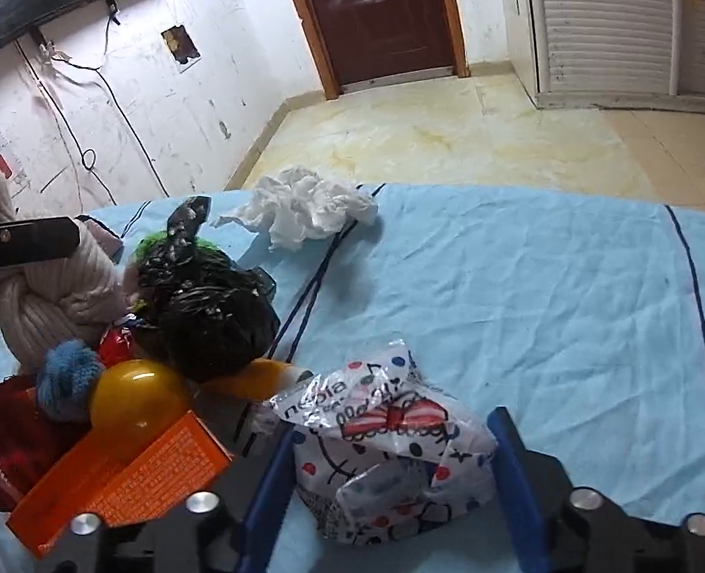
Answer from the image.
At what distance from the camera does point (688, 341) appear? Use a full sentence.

The camera's distance to point (688, 341) comes out to 11.3 centimeters.

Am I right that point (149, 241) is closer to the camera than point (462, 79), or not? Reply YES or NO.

YES

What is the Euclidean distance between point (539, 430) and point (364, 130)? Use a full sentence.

The real-world distance between point (539, 430) and point (364, 130) is approximately 208.3 centimeters.

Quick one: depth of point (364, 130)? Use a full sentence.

Point (364, 130) appears at a camera distance of 201.7 centimeters.

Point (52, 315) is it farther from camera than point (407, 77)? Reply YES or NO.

NO

